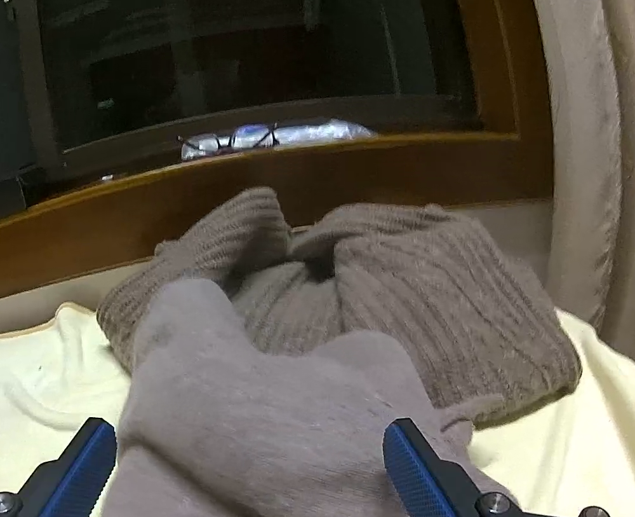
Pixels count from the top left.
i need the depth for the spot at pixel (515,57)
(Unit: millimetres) 470
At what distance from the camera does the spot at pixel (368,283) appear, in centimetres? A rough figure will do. 26
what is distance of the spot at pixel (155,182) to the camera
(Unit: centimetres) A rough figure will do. 41
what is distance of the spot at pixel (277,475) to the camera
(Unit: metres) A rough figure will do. 0.11
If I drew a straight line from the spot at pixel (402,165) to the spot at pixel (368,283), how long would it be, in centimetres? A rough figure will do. 25
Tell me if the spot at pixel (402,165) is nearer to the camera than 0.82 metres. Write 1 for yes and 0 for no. 1
